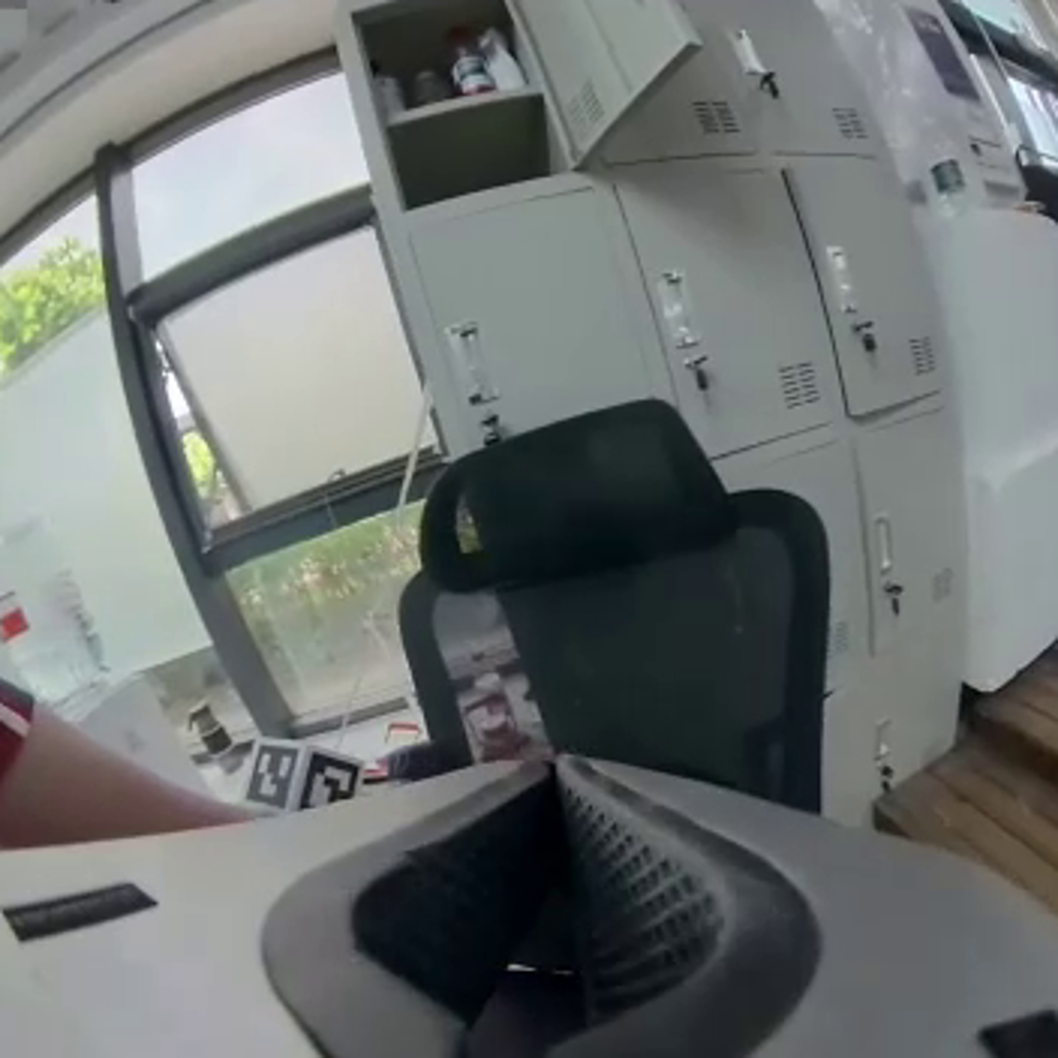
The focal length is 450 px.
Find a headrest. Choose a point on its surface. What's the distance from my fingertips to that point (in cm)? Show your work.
Where the fingertips would meet: pixel (522, 752), depth: about 10.7 cm
Headrest: pixel (608, 488), depth: about 48.6 cm
Ahead = object depth - fingertip depth = 48.6 - 10.7 = 37.9 cm
Right of the fingertips: about 7.0 cm
Down from the fingertips: about -10.7 cm
Total distance = sqrt(ahead^2 + right^2 + down^2) = sqrt(37.9^2 + 7.0^2 + (-10.7)^2) = 40.0 cm
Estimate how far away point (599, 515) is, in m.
0.495
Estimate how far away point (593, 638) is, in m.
0.534
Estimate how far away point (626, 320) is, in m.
0.585
